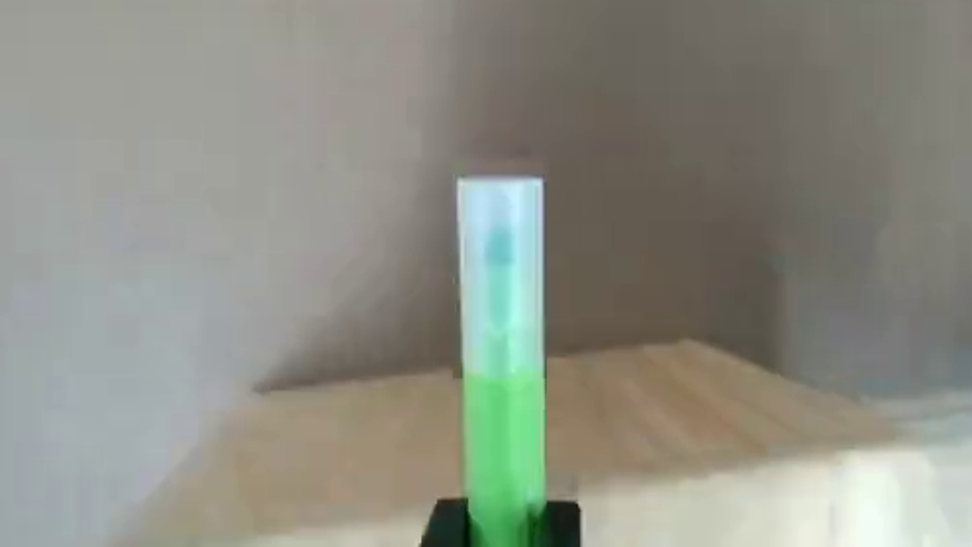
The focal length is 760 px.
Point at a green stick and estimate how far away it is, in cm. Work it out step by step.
Position in the image: (500, 381)
Opposite edges: (463, 465), (543, 465)
Apparent span = 543 - 463 = 80 px
Actual span ~ 1.5 cm
Depth = focal length * actual span / apparent span = 760 * 1.5 / 80 = 14.2 cm
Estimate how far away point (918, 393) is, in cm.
49.1
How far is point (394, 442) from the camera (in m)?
0.287
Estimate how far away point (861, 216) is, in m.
0.467
